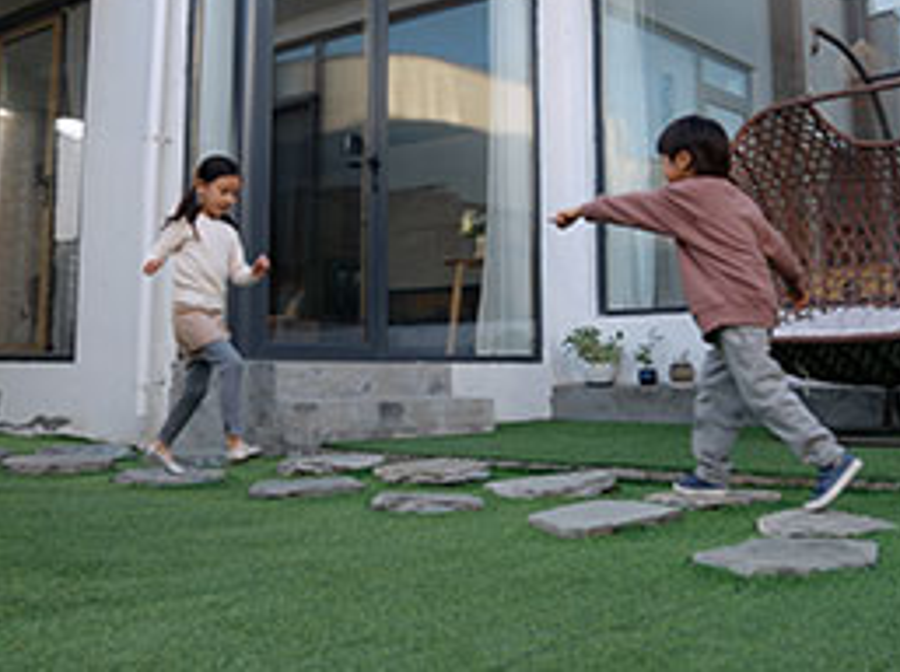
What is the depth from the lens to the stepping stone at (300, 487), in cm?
349.6
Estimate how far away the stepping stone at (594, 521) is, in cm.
274.4
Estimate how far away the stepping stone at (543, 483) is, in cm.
344.3
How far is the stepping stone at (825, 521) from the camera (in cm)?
262.9
